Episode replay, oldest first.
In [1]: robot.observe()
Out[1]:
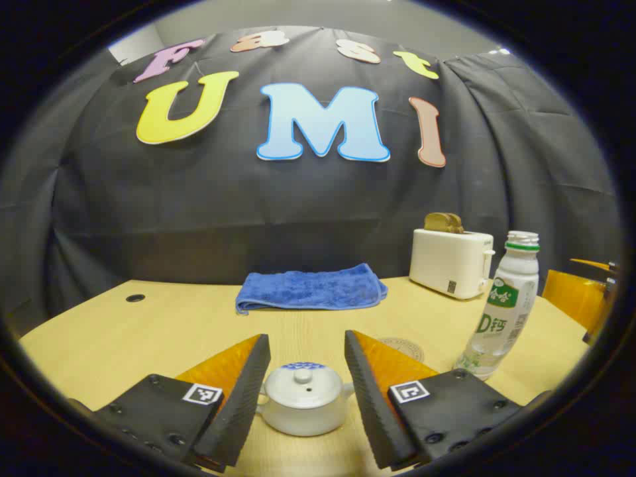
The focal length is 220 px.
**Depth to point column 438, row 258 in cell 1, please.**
The distance between the lens and point column 438, row 258 in cell 1 is 46.4 centimeters.

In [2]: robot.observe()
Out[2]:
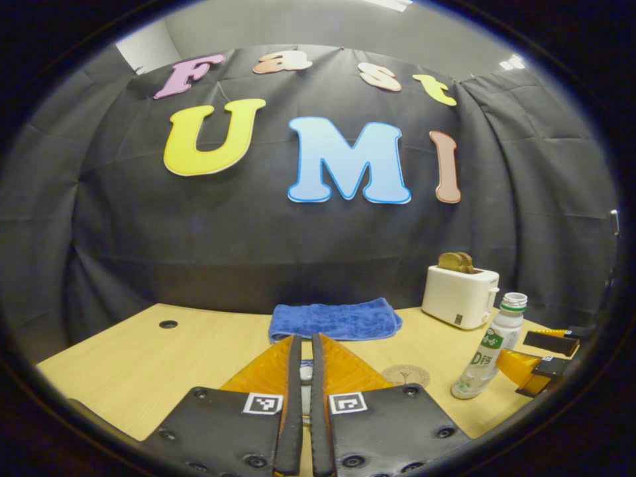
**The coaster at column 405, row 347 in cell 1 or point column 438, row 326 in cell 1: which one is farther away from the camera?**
Of the pair the coaster at column 405, row 347 in cell 1 and point column 438, row 326 in cell 1, the one farther out is point column 438, row 326 in cell 1.

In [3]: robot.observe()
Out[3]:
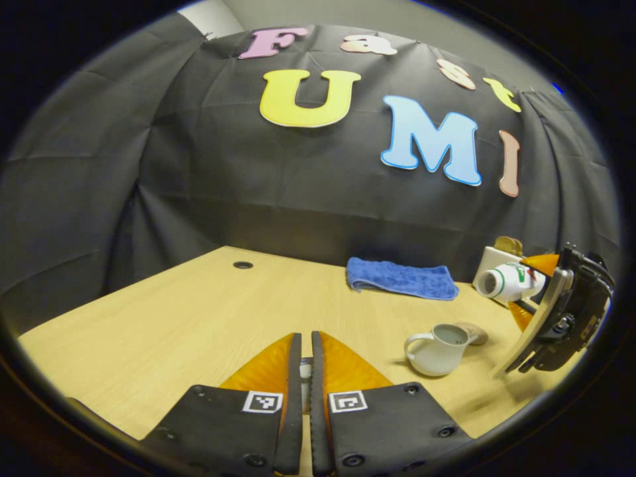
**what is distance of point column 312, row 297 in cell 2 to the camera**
The distance between the lens and point column 312, row 297 in cell 2 is 62.2 centimeters.

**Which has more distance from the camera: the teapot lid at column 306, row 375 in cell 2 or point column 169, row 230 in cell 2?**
Out of point column 169, row 230 in cell 2 and the teapot lid at column 306, row 375 in cell 2, the one further from the camera is point column 169, row 230 in cell 2.

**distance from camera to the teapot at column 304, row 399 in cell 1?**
The teapot at column 304, row 399 in cell 1 is at a depth of 9.8 centimeters.

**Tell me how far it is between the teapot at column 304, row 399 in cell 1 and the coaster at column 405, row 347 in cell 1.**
Straight-line distance, the teapot at column 304, row 399 in cell 1 to the coaster at column 405, row 347 in cell 1: 22.9 centimeters.

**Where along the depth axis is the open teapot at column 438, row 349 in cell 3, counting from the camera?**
The open teapot at column 438, row 349 in cell 3 has a depth from the camera of 21.2 centimeters.

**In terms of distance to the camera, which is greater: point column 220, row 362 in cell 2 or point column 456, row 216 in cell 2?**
Of point column 220, row 362 in cell 2 and point column 456, row 216 in cell 2, the one farther from the camera is point column 456, row 216 in cell 2.

